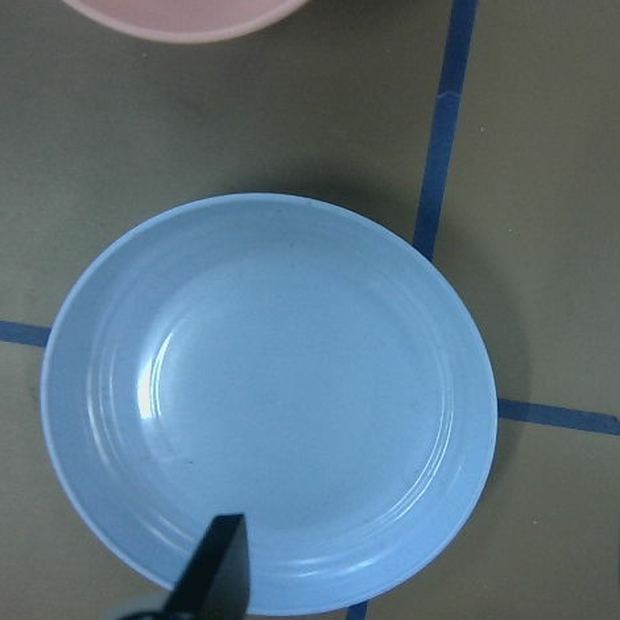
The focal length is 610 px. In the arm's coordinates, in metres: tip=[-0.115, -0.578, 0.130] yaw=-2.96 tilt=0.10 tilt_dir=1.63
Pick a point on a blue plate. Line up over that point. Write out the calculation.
Blue plate: at (260, 356)
Spot straight below the gripper: (415, 380)
Offset right in the image ≈ -0.071 m
Offset up in the image ≈ 0.012 m
Image right, in the arm's axes = (cos(yaw), sin(yaw)) = (cos(-2.96), sin(-2.96)) = (-0.984, -0.181)
Image up, in the arm's axes = (-sin(yaw), cos(yaw)) = (0.181, -0.984)
Move = offset right * image right + offset up * image up = -0.071 * (-0.984, -0.181) + 0.012 * (0.181, -0.984) = (0.072, 0.001) m
Target = tip + move = (-0.115, -0.578) + (0.072, 0.001) = (-0.043, -0.577) m
Length of the move = sqrt(0.072^2 + 0.001^2) = 0.072 m
Already lined up (within 0.02 m)? 0.072 >= 0.02, so no
